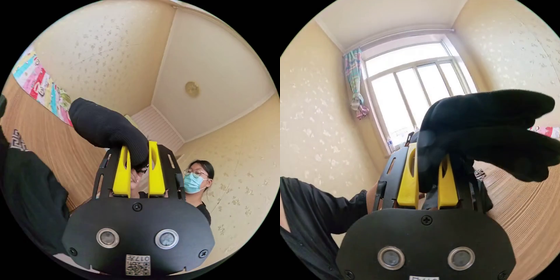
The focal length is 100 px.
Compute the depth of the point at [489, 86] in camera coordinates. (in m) 1.58 metres
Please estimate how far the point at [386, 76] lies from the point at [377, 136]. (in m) 1.27 metres
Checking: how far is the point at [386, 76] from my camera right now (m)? 1.72 metres
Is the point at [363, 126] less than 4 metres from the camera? Yes
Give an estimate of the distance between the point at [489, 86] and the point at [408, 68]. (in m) 1.78 metres
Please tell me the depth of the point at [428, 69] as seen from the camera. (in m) 1.78 metres
